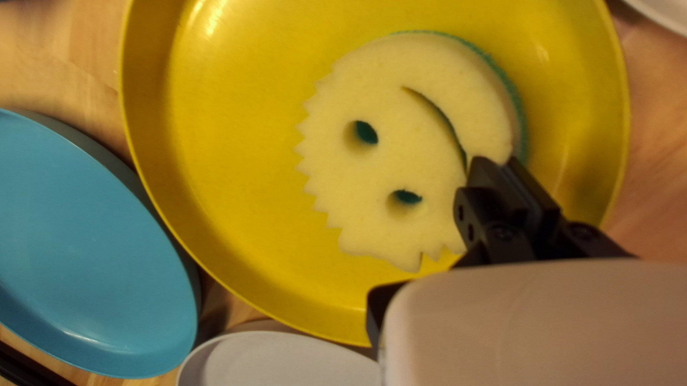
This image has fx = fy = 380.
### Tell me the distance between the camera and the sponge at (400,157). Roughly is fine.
approx. 16 centimeters

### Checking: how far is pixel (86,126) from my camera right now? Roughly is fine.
approx. 25 centimeters

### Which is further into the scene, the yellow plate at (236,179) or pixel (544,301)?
the yellow plate at (236,179)

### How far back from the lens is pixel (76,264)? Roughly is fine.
approx. 32 centimeters

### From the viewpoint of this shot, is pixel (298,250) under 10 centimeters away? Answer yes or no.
no

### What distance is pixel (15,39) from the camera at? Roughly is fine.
approx. 23 centimeters

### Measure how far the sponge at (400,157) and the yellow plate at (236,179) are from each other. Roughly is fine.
approx. 12 centimeters

